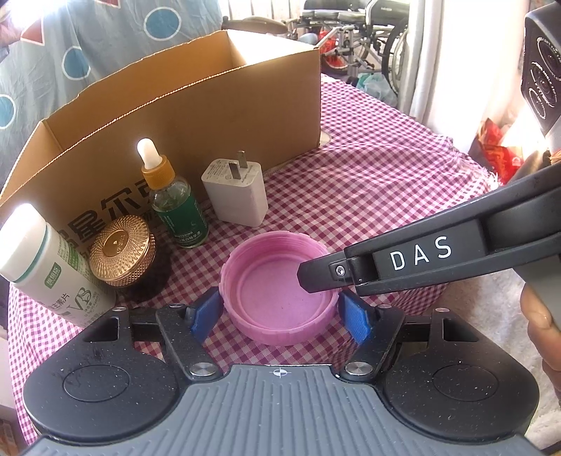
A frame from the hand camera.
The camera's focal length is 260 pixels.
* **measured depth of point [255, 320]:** 13.9 centimetres
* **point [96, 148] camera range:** 13.5 centimetres
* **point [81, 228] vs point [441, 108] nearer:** point [81, 228]
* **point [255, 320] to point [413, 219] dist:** 14.5 centimetres
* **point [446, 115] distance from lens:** 85.1 centimetres
